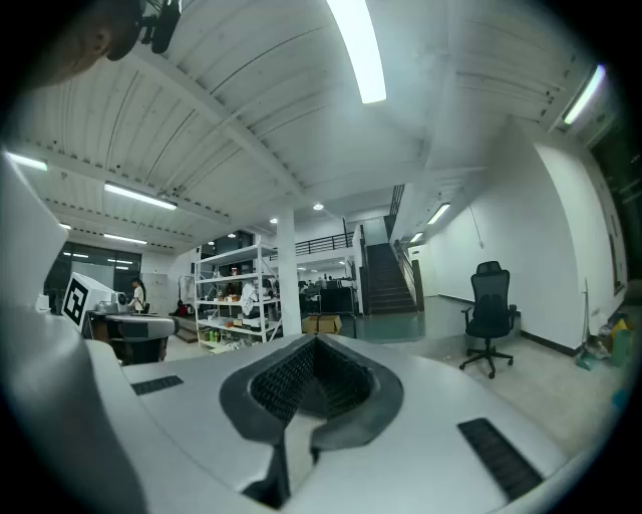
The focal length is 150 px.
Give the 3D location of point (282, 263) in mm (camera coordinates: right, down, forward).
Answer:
(-590, 49, 2499)

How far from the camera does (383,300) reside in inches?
157.39

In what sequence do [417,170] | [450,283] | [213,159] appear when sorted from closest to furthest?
[213,159]
[417,170]
[450,283]

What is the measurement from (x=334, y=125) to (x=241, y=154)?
1206 mm

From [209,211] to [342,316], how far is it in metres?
4.102

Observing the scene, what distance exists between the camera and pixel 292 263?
2.595 metres

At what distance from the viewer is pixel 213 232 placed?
138.54 inches

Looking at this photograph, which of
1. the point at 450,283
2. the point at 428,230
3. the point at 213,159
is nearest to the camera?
the point at 213,159

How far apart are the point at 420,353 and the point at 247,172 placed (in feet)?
11.775

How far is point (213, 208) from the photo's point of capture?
8.953 ft

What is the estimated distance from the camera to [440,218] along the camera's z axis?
3.704 m

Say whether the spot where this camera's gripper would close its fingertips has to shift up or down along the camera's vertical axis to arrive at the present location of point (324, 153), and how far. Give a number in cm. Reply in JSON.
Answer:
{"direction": "up", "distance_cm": 149.4}

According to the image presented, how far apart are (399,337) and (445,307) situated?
218.2 cm

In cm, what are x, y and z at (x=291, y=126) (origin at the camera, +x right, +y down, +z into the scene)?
(-29.0, -147.8, 134.8)

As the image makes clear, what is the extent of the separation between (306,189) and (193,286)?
596.3cm

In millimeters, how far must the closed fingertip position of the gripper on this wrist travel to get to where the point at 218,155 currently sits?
2370

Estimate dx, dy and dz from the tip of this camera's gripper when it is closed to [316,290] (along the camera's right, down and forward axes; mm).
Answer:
(-30, 882, 4552)

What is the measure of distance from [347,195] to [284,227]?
121.2cm

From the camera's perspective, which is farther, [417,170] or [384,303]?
[384,303]

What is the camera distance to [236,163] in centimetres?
174.0

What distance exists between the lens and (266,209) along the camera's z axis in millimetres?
2822

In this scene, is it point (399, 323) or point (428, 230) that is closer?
point (399, 323)

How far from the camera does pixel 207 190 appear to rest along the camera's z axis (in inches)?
84.18

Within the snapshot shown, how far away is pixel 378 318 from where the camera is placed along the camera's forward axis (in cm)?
325.8

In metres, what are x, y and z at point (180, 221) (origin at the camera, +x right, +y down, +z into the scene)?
(-3.411, -0.975, 2.942)

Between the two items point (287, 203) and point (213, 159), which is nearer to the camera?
point (213, 159)

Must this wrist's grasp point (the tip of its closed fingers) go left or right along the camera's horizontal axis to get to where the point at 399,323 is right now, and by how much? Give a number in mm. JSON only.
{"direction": "right", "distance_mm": 1613}
